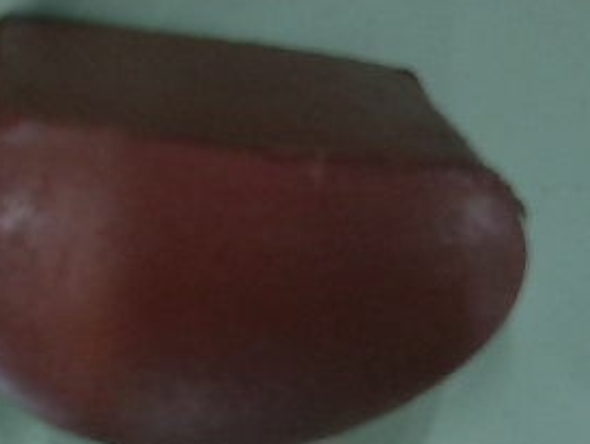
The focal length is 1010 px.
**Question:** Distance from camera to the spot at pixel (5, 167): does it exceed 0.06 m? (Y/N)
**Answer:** Y.

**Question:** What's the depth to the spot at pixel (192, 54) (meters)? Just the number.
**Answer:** 0.128

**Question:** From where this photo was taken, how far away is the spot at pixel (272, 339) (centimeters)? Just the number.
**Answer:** 12.3

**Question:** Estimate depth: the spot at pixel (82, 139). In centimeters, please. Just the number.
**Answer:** 10.9

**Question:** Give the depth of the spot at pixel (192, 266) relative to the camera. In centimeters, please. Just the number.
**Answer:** 11.6

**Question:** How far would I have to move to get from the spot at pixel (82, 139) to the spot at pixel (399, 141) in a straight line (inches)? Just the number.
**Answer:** 1.5

